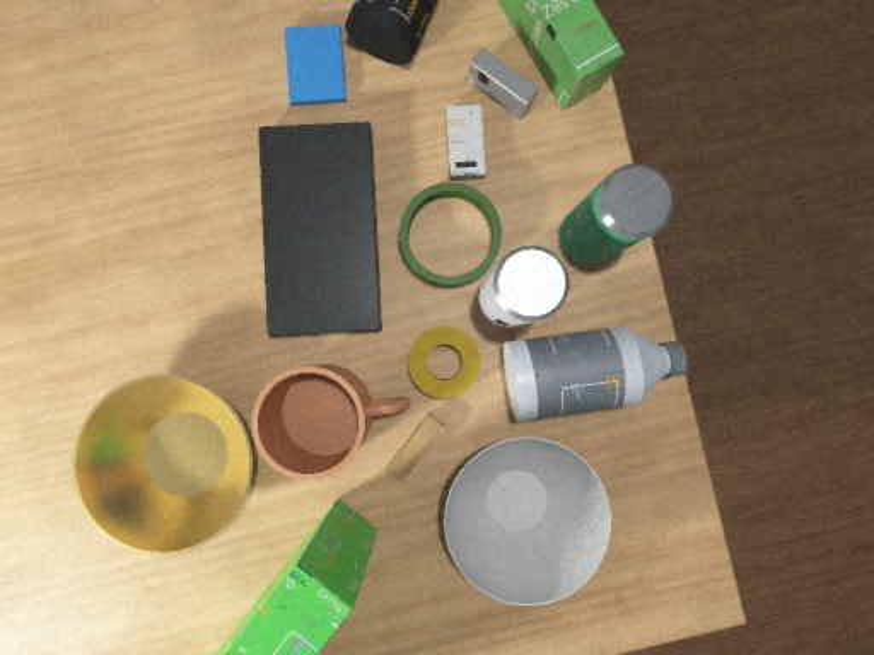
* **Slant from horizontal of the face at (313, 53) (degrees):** 0°
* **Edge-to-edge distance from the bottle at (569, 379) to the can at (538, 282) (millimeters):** 13 millimeters
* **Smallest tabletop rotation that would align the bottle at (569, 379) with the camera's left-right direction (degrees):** 8°
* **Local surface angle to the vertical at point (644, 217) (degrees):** 90°
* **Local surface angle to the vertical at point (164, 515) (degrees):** 40°
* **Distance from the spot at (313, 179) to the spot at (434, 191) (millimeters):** 108 millimeters
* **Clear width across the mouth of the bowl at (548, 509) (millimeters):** 132 millimeters
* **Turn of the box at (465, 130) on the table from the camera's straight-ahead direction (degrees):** 8°
